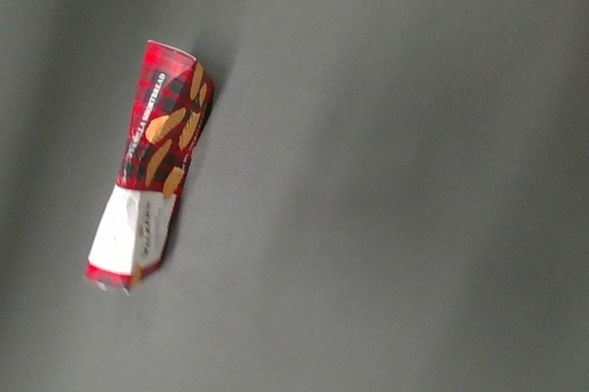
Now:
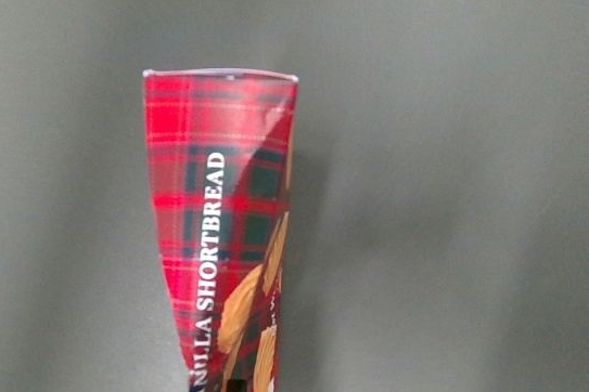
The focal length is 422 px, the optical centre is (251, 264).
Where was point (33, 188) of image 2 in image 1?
[21, 60]
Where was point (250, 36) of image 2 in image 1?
out of view
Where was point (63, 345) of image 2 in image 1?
[38, 166]
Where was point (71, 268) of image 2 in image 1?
[45, 116]
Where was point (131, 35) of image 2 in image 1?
out of view
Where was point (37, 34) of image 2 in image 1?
out of view
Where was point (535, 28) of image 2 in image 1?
out of view
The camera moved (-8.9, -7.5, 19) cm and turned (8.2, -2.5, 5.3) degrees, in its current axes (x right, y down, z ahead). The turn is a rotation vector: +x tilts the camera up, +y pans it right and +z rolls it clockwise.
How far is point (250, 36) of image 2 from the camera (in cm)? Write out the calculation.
Same point in image 1: out of view, so can't triangulate
Depth ≈ 26.9 cm
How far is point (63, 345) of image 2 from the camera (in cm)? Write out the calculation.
Same point in image 1: (38, 166)
Lens distortion: small
Without the rotation = (38, 166) rotated by (-8.2, 2.5, -5.3) degrees = (59, 248)
Parallax in y = 248 − 345 = -97 px
Pixels from centre = 248 − 264 = -16 px
Depth = (focal length × move down − pixels from centre × move ahead) ÷ parallax = (422 × (-7.5) − (-16) × 19) ÷ (-97) = (-3165 − (-304)) ÷ (-97) = -2861 ÷ (-97) = 29.5 cm
